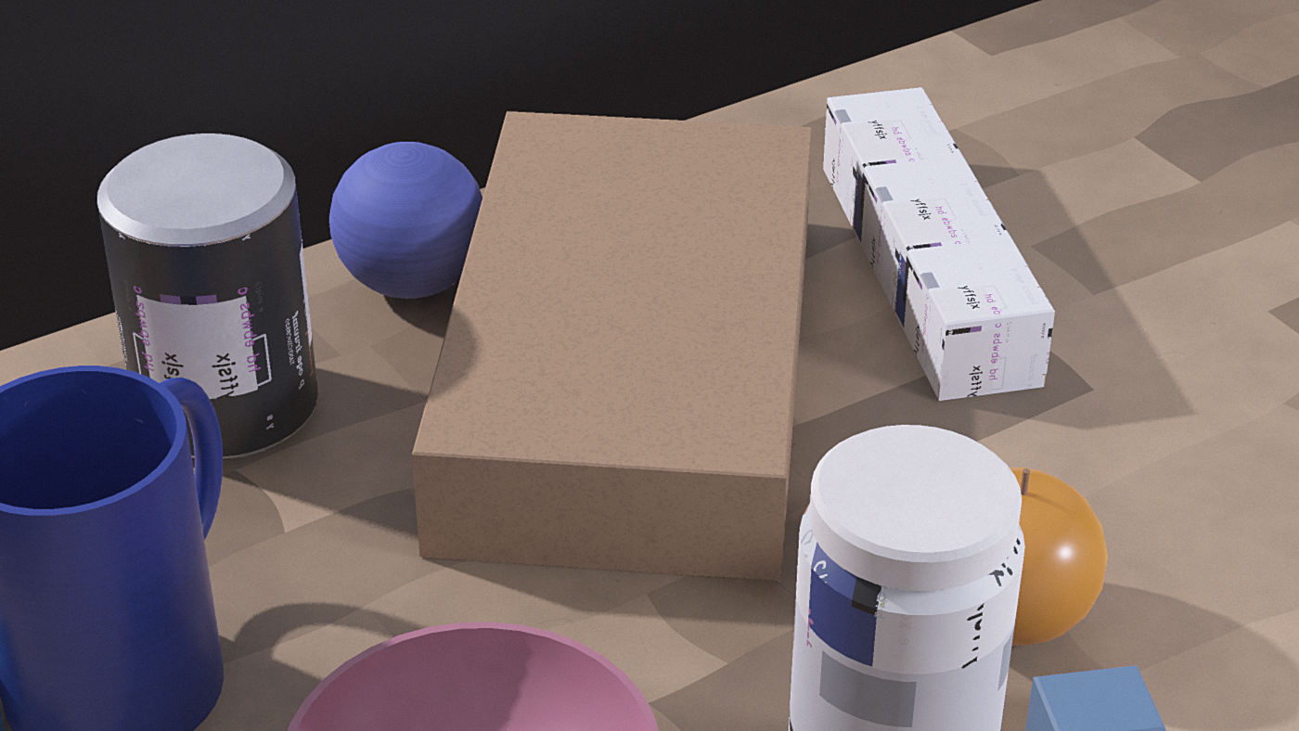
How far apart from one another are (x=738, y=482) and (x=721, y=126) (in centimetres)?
23.6

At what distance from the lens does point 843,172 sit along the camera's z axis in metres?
1.049

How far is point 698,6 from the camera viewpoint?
4.929 feet

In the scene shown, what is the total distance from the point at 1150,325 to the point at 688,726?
30.8 cm

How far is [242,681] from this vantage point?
2.693ft

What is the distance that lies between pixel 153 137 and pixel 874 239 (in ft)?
1.637

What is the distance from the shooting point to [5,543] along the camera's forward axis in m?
0.731

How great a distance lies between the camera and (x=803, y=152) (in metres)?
1.002

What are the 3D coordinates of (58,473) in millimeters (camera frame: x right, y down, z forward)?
(-203, 37, 801)

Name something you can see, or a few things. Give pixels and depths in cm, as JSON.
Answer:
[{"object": "box", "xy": [623, 351], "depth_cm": 89.0}, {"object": "ball", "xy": [405, 219], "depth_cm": 95.9}]

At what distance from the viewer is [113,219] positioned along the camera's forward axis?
0.860m

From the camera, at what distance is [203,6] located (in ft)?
4.263

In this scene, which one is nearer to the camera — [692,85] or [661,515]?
[661,515]

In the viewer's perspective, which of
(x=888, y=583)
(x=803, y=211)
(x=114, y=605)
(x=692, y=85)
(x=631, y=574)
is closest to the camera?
(x=888, y=583)

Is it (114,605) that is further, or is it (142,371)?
(142,371)

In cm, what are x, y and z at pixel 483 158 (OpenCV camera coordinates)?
(-10.5, -13.1, 147.0)

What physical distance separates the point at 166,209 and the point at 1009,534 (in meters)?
0.357

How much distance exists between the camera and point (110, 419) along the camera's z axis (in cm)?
79.1
